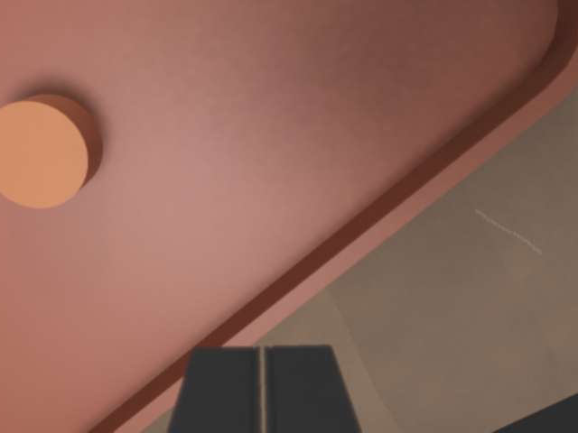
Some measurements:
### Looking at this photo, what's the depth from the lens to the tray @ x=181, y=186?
203 mm

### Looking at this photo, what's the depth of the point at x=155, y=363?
224 mm

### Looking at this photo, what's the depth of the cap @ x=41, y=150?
181 mm

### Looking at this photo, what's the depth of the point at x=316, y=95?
194 mm

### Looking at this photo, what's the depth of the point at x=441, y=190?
186 mm

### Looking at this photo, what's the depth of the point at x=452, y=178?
184 mm

